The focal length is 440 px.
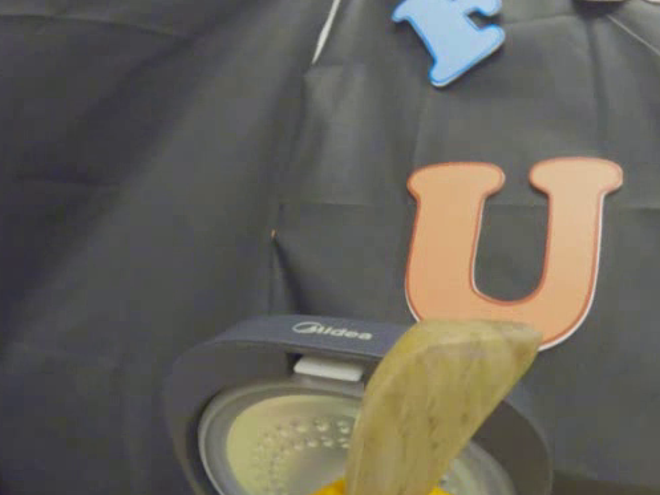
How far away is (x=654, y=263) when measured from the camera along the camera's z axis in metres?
0.43

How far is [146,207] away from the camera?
0.78 m

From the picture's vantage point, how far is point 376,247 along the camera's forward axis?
75.6 cm

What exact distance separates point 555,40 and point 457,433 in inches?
30.69

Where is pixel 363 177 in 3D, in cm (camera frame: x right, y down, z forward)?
(6.2, -15.6, 83.1)

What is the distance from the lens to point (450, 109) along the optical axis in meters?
0.74

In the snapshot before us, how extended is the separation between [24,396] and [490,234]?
2.883 feet

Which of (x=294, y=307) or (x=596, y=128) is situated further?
(x=294, y=307)

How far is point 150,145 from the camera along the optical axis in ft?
2.58

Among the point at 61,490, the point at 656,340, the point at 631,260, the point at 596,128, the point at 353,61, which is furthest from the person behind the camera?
the point at 353,61

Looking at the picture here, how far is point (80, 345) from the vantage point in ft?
2.21

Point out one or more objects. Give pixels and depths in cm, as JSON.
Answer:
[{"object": "pale wooden spoon", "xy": [424, 424], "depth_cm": 8.5}]

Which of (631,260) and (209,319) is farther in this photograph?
(209,319)

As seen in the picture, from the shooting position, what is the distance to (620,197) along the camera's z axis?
0.49 metres

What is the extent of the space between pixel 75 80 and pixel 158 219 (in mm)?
420

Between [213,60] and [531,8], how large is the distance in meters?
0.66

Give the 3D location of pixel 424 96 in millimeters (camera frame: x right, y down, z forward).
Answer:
(173, -341, 794)

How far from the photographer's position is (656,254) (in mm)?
436
